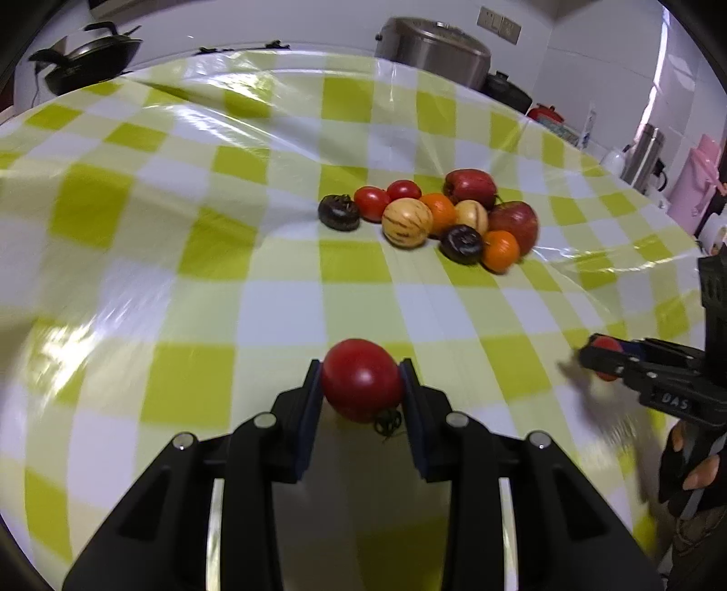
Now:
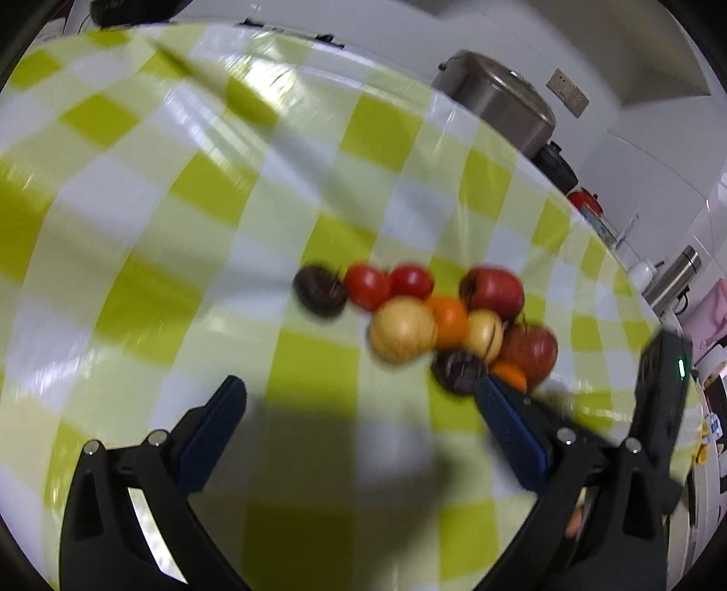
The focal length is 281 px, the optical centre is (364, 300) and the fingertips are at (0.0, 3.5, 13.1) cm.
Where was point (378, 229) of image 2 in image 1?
[367, 165]
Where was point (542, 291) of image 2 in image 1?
[515, 183]
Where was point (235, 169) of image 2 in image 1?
[252, 149]
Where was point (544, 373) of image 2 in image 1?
[531, 235]
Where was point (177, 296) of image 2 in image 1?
[240, 231]
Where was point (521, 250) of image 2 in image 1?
[484, 155]
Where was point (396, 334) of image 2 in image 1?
[402, 221]
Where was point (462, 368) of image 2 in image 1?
[461, 237]
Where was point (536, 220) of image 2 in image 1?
[488, 130]
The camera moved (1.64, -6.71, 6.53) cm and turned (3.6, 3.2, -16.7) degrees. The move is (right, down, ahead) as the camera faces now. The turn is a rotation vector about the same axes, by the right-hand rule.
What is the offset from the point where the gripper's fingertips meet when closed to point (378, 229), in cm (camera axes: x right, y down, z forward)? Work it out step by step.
In image 1: (367, 165)
Lens distortion: too large to triangulate
Depth ≈ 23.5 cm
Right of the camera ≈ 1.2 cm
Down from the camera ≈ -6.1 cm
From the fingertips = (right, down, depth) - fingertips = (1.2, -6.1, 23.5) - (0.0, 3.5, 13.1) = (1.2, -9.6, 10.4) cm
Would the fingertips close on that exact spot? no
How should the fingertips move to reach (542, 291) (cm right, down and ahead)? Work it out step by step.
In image 1: (515, 183)
Lens distortion: too large to triangulate
Depth ≈ 28.7 cm
Right of the camera ≈ 21.4 cm
Down from the camera ≈ -1.1 cm
From the fingertips = (right, down, depth) - fingertips = (21.4, -1.1, 28.7) - (0.0, 3.5, 13.1) = (21.4, -4.6, 15.6) cm
Would the fingertips close on that exact spot? no
